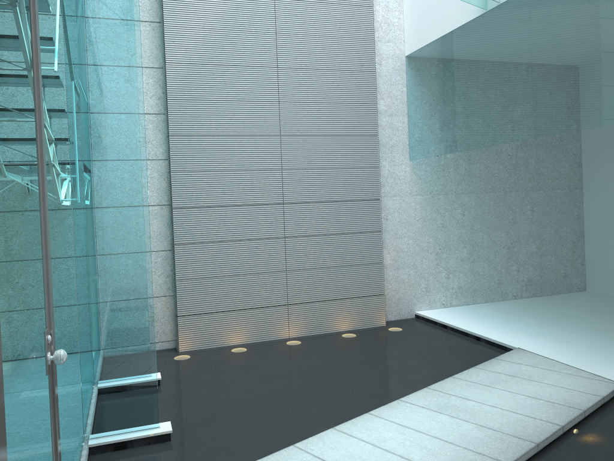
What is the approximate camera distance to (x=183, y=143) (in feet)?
15.0

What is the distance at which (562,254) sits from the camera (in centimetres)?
616

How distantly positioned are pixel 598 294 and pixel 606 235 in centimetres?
68

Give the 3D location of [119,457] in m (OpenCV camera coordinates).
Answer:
(-0.95, 1.24, 2.68)

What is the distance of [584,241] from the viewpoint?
6264 mm

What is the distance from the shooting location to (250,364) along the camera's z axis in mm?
4159

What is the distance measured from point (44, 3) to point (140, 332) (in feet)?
5.41

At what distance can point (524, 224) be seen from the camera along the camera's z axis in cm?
599

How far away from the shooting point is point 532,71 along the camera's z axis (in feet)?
12.5

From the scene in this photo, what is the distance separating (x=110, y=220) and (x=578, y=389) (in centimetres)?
287

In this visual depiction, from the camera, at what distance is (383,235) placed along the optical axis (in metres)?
5.42

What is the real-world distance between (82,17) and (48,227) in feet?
4.71

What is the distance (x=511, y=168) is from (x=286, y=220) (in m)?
2.73

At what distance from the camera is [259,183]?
4.80 metres

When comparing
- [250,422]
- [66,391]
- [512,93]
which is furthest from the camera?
[512,93]

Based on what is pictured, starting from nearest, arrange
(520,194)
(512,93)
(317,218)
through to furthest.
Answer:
(512,93) → (317,218) → (520,194)

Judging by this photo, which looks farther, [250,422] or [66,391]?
[250,422]

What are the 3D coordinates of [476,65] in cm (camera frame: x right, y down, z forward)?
(141, -121, 441)

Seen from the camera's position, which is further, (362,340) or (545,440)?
(362,340)

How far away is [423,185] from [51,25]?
4066mm

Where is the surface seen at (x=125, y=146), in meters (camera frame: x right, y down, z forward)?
(-0.96, -0.35, 2.81)

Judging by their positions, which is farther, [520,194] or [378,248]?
[520,194]

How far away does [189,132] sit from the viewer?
4597 millimetres
